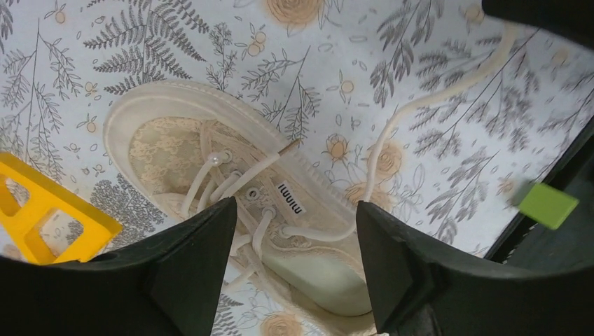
In this wrist-cam shot, is the yellow block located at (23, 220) right of the fingers? Return a boolean. Answer: false
How far laterally do the gripper fingers have to travel to be aligned with the sneaker located at (195, 146)? Round it. Answer: 7 cm left
how far is the small lime-green cube off the gripper centerline, left or right? Round it. Answer: 18 cm right
Along the gripper's forward direction, how far do the fingertips have left to the small lime-green cube? Round it. Answer: about 4 cm
